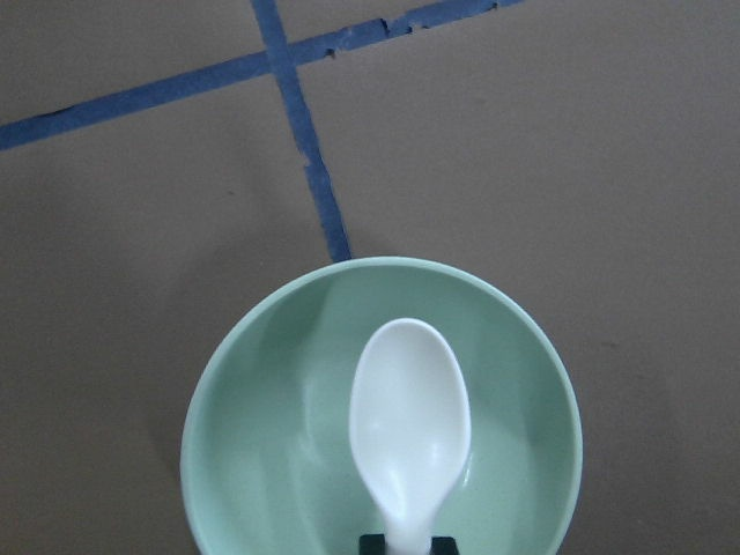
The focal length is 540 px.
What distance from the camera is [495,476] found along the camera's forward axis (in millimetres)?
216

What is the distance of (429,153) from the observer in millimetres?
234

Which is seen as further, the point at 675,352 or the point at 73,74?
the point at 675,352

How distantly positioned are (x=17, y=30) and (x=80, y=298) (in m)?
0.11

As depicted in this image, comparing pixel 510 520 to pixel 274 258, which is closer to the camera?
pixel 510 520

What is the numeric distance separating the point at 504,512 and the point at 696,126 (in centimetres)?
19.1

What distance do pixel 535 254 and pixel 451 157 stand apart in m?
0.06

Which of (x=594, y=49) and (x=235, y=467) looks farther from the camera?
(x=594, y=49)

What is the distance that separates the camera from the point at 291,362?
8.58 inches

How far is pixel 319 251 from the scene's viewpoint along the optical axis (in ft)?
0.76

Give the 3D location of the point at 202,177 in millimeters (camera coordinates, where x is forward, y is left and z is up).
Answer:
(226, 71, 43)

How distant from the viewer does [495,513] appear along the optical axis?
211 millimetres

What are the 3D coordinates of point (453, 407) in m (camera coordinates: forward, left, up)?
(0.154, -0.024, -0.036)

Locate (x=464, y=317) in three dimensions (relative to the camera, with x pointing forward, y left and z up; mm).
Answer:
(207, -36, -14)

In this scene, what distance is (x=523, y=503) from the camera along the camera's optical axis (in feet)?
0.67

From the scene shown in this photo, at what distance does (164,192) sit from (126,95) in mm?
43

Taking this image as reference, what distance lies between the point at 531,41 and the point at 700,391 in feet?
0.58

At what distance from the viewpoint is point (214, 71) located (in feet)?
0.74

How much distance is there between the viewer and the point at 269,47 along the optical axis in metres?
0.23

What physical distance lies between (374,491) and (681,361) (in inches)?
6.78

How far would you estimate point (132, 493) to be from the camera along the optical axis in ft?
0.74
